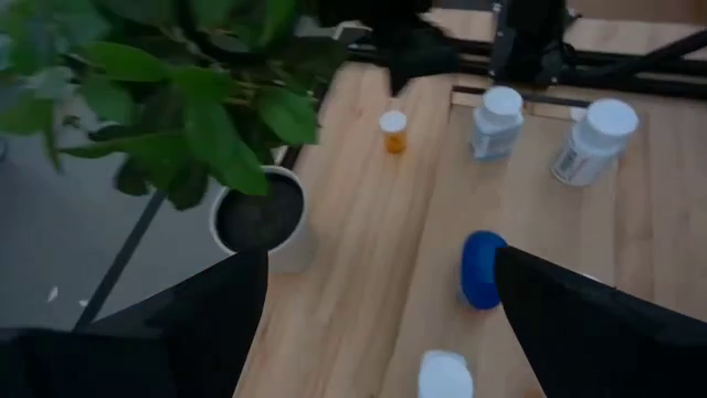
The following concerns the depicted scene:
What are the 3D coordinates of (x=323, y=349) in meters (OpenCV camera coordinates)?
(-0.046, 0.209, 0.504)

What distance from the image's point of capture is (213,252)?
1557 mm

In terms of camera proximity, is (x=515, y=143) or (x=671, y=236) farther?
(x=671, y=236)

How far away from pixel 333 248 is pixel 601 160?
14.75 inches

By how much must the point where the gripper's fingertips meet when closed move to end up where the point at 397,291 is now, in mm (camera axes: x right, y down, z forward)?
(51, 112, 417)

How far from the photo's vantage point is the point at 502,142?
404 mm

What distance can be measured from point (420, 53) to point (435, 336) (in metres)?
0.261

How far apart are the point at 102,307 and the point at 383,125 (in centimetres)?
157.0

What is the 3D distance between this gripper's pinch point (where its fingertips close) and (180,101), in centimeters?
15.4

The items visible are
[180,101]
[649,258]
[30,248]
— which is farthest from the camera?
[30,248]

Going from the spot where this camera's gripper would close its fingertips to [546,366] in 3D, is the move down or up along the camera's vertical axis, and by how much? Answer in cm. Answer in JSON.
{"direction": "down", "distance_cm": 2.0}

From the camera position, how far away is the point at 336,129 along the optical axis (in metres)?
0.683

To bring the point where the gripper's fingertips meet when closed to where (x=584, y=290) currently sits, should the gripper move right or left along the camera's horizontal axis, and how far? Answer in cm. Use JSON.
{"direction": "right", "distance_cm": 3.9}

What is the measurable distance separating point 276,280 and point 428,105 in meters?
0.419

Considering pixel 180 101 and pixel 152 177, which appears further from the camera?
pixel 152 177

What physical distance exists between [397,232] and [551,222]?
235mm

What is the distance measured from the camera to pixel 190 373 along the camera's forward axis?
0.064 m

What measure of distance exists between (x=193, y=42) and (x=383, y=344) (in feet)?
1.428

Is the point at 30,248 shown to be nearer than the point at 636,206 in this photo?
No

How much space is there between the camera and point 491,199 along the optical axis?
41.2cm

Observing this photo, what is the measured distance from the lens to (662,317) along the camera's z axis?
0.210ft

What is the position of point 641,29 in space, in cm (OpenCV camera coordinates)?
(55.2, -33.5, 68.5)

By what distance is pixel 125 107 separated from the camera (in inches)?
7.76

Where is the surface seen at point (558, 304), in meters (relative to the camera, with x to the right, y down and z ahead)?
(0.045, 0.023, 0.079)

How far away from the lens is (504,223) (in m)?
0.397

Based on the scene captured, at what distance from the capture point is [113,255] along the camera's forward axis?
1.622 m

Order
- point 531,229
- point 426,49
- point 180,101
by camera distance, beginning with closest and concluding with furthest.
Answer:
point 180,101 → point 426,49 → point 531,229
